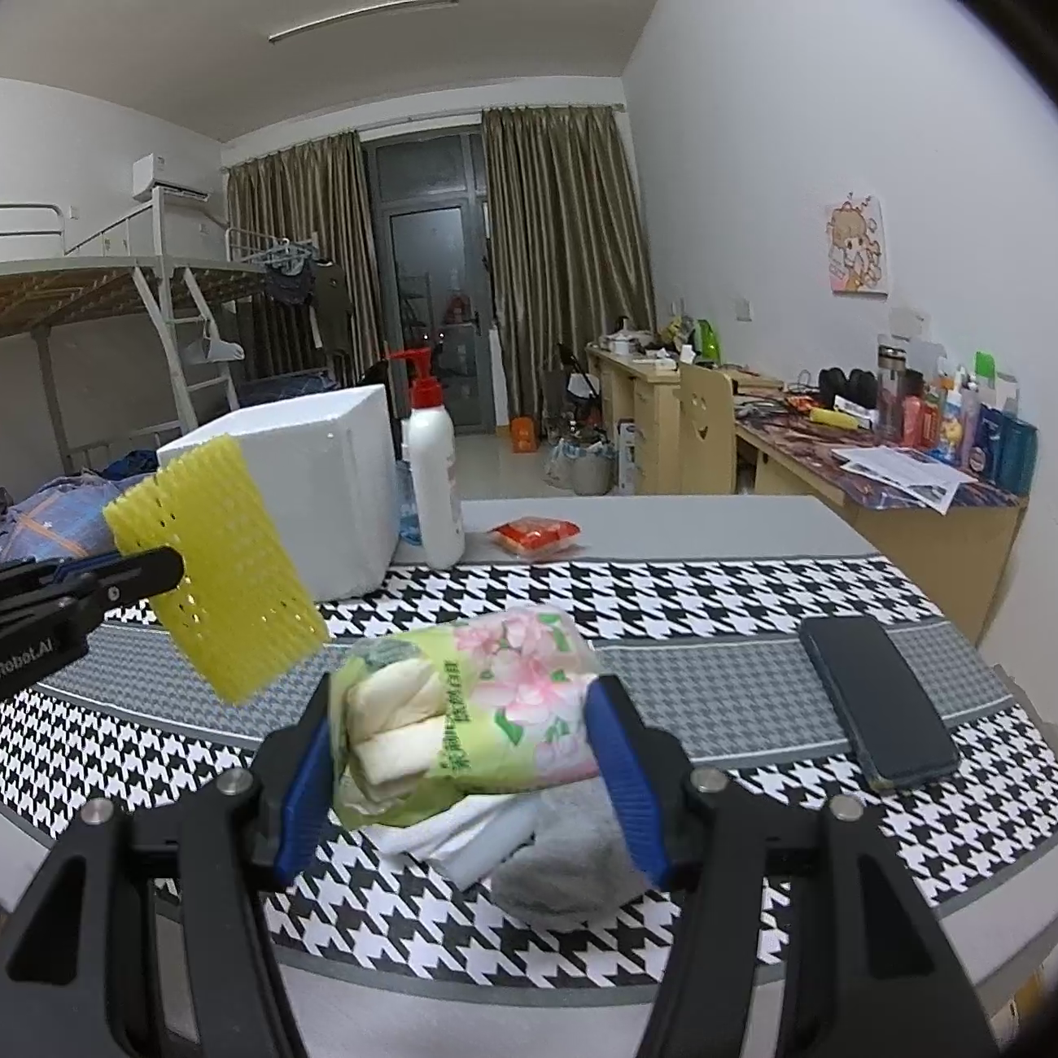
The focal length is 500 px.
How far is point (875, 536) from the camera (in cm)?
54.6
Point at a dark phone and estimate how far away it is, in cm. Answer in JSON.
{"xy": [876, 710], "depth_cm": 21.7}
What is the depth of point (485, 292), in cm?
355.1
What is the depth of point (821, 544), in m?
0.431
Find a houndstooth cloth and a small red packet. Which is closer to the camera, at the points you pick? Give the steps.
Houndstooth cloth: at (673, 587), depth ≈ 39.5 cm
Small red packet: at (533, 534), depth ≈ 45.9 cm
Comparison: 39.5 < 45.9
Closer to the camera: houndstooth cloth
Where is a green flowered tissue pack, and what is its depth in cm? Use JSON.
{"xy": [470, 716], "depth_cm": 10.7}
